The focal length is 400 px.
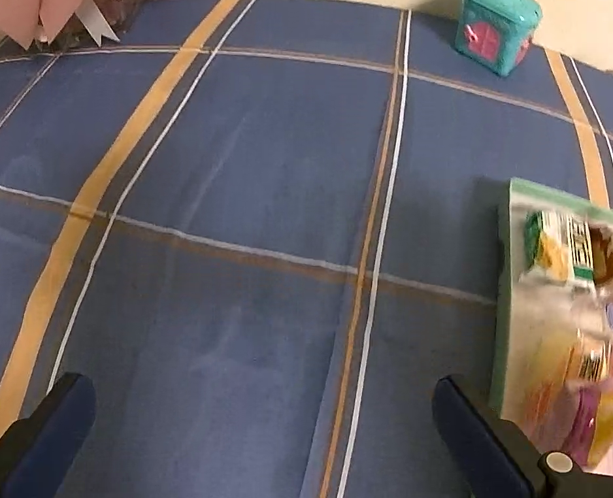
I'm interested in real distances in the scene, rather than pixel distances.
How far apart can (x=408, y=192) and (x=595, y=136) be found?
0.836 feet

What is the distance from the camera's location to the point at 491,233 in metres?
0.279

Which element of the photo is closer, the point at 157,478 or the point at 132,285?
the point at 157,478

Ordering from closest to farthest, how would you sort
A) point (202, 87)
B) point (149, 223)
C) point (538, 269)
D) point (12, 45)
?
point (538, 269)
point (149, 223)
point (202, 87)
point (12, 45)

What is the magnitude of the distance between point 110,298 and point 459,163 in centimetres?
28.8

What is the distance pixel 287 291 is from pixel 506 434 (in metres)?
0.190

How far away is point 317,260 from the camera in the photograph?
0.269 metres

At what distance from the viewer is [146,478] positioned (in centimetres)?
19.5

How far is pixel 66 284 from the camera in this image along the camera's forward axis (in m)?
0.257

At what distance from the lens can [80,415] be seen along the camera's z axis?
3.37 inches

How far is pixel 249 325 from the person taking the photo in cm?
24.6

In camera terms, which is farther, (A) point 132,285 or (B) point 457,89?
(B) point 457,89

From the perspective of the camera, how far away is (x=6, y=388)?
215mm

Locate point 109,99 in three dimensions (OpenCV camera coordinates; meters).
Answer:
(-0.200, -0.158, 0.359)

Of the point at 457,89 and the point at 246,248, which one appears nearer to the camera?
the point at 246,248

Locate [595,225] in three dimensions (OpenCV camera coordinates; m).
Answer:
(0.229, -0.020, 0.255)

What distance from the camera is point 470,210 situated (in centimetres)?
28.9

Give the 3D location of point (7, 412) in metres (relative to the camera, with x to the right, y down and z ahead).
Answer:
(-0.206, 0.115, 0.206)

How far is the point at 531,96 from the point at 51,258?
48.7 centimetres

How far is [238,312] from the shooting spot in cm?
25.0

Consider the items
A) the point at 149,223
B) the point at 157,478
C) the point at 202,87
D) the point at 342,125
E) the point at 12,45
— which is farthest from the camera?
the point at 12,45

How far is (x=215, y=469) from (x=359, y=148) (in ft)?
0.839

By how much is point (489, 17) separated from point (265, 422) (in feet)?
1.373
